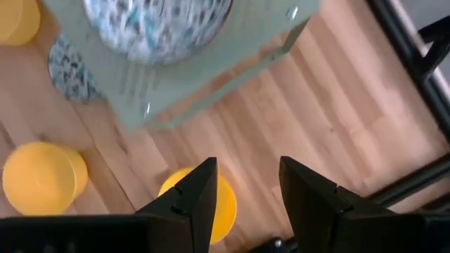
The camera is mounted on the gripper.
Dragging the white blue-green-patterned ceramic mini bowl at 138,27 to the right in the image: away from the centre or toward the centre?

toward the centre

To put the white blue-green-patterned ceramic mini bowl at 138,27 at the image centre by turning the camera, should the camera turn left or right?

left

